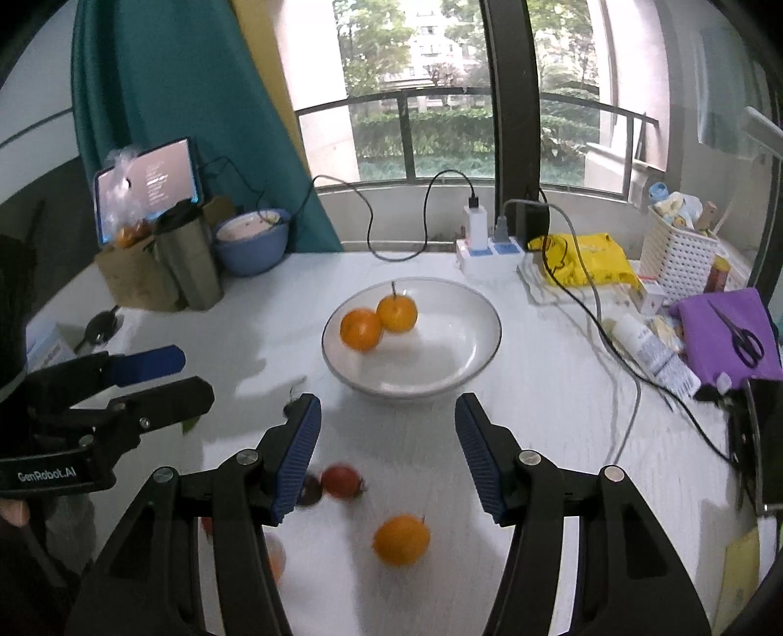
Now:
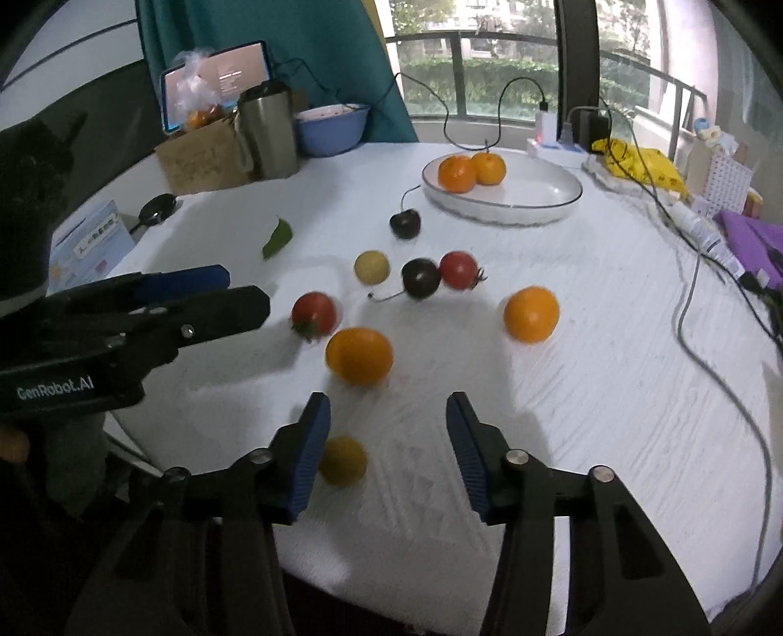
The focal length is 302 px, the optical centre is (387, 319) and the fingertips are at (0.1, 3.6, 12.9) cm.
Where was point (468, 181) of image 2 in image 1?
[374, 335]
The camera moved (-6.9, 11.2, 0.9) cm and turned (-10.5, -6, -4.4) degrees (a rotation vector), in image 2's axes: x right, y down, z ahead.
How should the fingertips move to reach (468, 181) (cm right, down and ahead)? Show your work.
Match in image 1: (374, 335)
Lens distortion: too large to triangulate
Estimated depth: about 28.6 cm
Right of the camera: about 8.6 cm
Down from the camera: about -14.6 cm
Offset = (right, down, depth) - fingertips = (8.6, -14.6, 28.6) - (0.1, 3.6, 12.9) = (8.5, -18.2, 15.7) cm
If I closed now, would that point be between the fingertips? no
